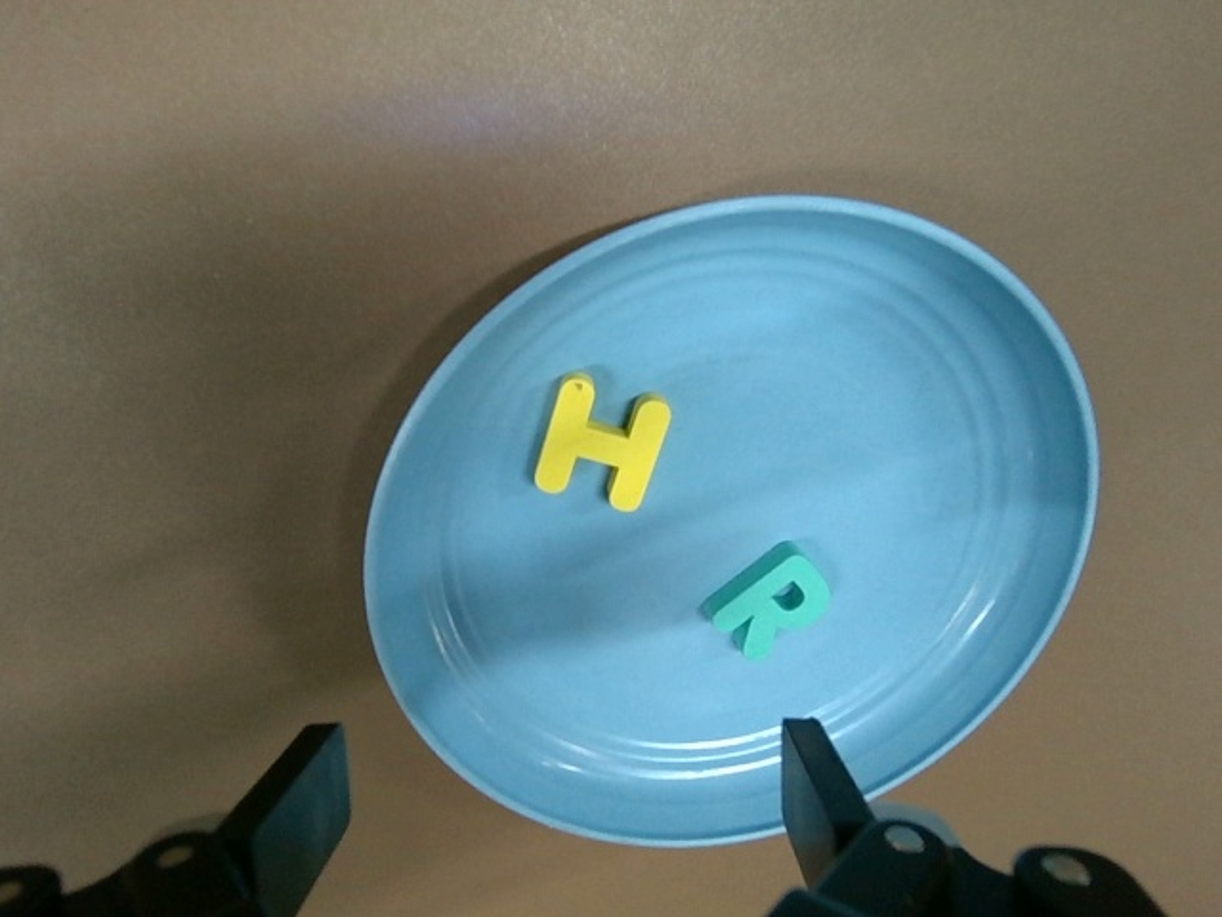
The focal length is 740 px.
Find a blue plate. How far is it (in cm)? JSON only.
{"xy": [915, 363], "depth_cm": 19.8}
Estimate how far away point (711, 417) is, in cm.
19.7
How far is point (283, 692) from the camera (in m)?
0.219
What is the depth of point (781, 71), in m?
0.170
